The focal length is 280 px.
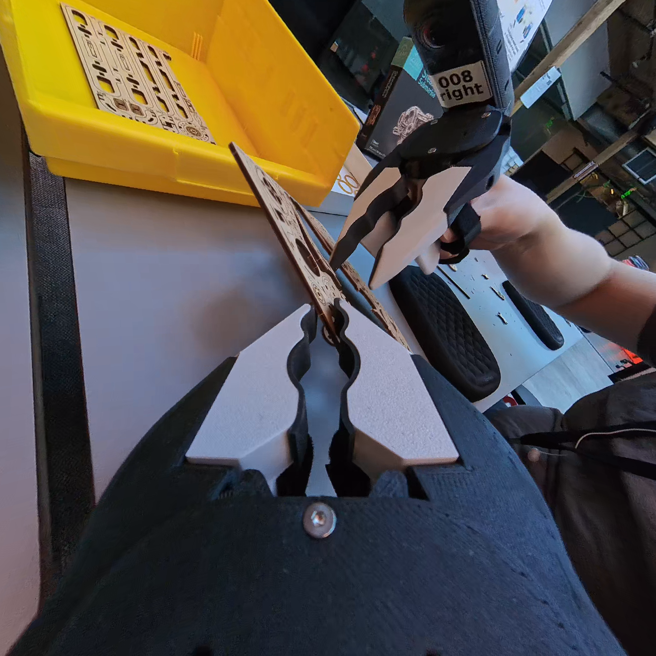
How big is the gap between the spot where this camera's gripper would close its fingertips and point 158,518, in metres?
0.116

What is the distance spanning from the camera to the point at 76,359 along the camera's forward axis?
134 mm

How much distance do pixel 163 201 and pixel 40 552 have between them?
0.208 metres

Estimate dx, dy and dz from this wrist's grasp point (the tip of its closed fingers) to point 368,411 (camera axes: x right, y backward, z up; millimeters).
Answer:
(12, 78, -37)

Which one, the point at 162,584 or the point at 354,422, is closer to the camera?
the point at 162,584

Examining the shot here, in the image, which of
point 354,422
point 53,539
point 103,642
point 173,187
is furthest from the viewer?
point 173,187

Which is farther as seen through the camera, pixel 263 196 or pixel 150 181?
pixel 150 181

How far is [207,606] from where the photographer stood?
1.61 inches

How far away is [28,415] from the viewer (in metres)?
0.115

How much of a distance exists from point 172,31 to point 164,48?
22mm

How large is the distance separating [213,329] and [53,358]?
0.074 metres

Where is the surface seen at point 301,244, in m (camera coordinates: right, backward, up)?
(-0.015, -0.153, 0.046)

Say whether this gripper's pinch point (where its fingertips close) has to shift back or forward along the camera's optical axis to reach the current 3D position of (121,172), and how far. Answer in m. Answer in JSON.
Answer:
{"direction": "forward", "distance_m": 0.022}

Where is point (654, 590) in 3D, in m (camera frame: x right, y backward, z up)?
(0.279, -0.235, -0.224)

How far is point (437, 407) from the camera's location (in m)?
0.076

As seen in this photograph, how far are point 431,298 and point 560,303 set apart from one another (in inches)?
6.68

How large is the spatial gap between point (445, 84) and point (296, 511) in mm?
273

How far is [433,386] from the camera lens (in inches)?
3.28

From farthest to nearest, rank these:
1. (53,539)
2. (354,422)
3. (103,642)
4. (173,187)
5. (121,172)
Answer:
(173,187), (121,172), (53,539), (354,422), (103,642)

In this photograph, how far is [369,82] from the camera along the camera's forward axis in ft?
13.001

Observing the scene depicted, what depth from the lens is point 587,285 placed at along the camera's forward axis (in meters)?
0.327

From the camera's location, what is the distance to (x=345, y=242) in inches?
7.98

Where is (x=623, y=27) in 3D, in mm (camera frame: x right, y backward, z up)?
(4781, -4460, 4875)

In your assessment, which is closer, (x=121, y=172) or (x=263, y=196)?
(x=263, y=196)

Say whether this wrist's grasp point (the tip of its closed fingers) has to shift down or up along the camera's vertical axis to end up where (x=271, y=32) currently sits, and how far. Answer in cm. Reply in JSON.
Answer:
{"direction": "up", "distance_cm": 28.3}

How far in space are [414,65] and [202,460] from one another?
67.1 cm

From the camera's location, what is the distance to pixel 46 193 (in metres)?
0.171
